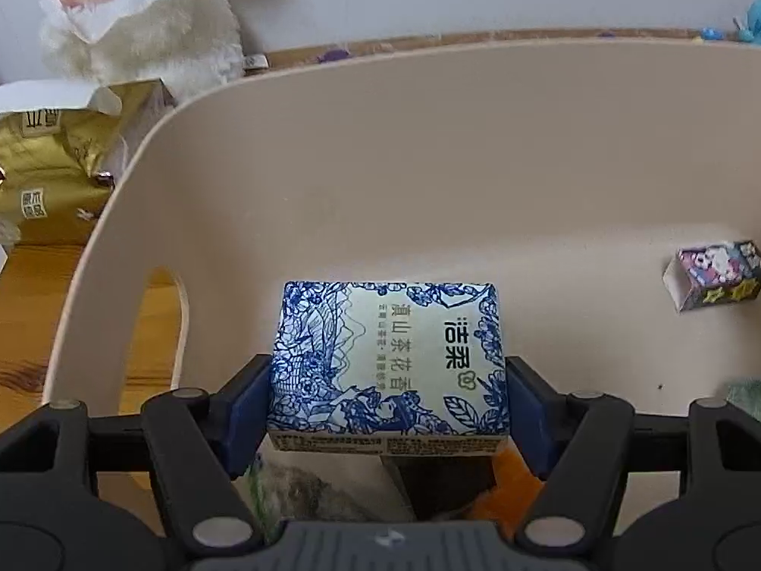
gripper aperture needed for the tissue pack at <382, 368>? About 2.3 in.
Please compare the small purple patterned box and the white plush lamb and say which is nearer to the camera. That's the small purple patterned box.
